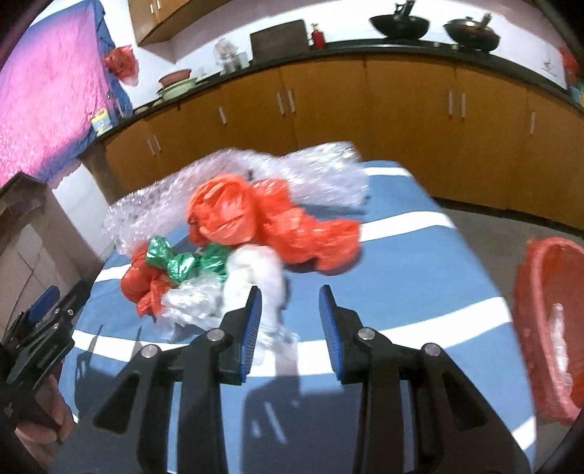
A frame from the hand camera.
Measured from the camera, the farther of point (x=330, y=218) and point (x=194, y=229) is point (x=330, y=218).
From the lens, the green foil wrapper near (x=183, y=261) is about 20.3 centimeters away.
In terms of distance to the camera, between point (x=340, y=212) and point (x=308, y=64) the larger belongs to point (x=308, y=64).
In camera coordinates, point (x=437, y=305) has a depth of 15.6 centimeters.
